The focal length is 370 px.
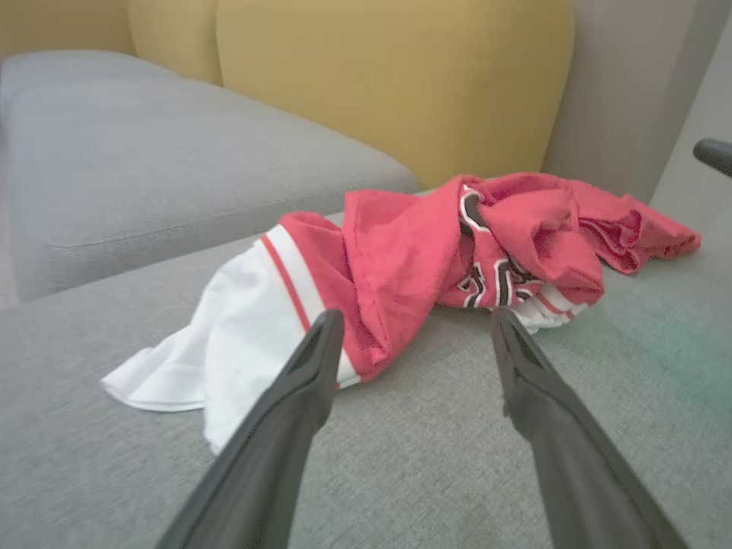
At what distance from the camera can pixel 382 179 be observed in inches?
23.97

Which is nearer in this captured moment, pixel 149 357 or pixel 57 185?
pixel 149 357

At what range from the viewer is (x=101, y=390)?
19.8cm

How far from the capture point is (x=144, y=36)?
2.08 m

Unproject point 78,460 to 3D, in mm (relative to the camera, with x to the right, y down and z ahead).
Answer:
(-121, 79, 165)

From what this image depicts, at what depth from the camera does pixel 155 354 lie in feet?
0.67

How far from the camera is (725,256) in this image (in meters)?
0.35

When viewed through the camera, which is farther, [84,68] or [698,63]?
[84,68]

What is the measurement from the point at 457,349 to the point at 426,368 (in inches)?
1.01

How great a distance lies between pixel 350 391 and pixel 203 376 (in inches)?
2.90

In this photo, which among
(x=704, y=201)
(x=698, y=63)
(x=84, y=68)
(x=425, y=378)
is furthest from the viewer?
(x=84, y=68)

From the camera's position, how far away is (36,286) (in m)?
0.45

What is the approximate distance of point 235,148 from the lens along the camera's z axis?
0.61 metres

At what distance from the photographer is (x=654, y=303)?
0.884 feet

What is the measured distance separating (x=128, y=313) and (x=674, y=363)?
360 mm

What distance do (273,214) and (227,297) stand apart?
32.6cm

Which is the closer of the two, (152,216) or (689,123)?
(152,216)

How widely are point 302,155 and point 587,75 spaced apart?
60.2 cm

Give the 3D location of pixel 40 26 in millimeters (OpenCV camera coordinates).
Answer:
(-1560, -1191, 1928)

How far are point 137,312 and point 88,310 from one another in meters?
0.03

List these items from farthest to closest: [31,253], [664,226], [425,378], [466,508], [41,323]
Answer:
[31,253]
[664,226]
[41,323]
[425,378]
[466,508]

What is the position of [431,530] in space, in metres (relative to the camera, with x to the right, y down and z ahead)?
(0.025, 0.101, 0.140)

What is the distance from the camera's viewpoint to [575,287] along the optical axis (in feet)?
0.64
